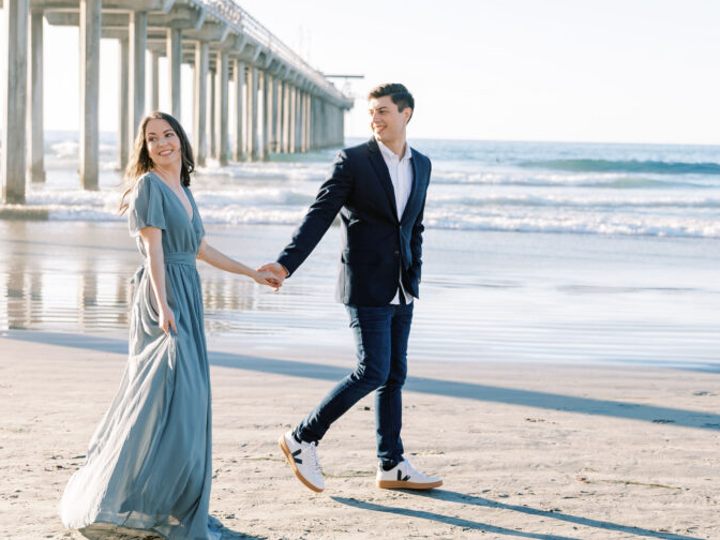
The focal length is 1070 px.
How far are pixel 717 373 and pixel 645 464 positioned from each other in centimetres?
225

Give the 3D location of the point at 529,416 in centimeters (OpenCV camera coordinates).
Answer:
(81, 70, 513)

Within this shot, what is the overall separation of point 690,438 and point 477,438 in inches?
38.0

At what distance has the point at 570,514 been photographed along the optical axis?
3.70 m

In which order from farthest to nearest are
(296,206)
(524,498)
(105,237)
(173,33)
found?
(173,33) > (296,206) > (105,237) > (524,498)

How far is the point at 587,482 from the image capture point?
13.4 feet

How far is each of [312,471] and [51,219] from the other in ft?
47.8

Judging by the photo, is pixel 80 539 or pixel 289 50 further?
pixel 289 50

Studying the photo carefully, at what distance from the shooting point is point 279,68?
50.2m

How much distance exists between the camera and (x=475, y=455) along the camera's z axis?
4.47 metres

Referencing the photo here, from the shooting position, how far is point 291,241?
4.10 metres

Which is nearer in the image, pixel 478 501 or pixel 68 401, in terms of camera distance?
pixel 478 501

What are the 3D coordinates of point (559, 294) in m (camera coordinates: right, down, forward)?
(1.87, 0.23, 10.01)

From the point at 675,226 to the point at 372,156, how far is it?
1603 cm

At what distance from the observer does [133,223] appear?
11.4 feet

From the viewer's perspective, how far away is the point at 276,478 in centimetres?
410

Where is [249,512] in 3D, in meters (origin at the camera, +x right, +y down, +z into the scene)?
(-0.38, 0.83, 3.70)

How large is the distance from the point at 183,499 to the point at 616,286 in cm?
805

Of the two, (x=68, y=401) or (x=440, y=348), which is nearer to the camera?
(x=68, y=401)

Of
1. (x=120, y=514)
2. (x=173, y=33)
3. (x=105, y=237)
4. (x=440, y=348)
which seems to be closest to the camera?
(x=120, y=514)

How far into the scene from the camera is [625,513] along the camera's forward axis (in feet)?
12.2

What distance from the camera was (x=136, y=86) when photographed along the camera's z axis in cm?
2719

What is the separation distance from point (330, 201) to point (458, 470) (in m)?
1.21
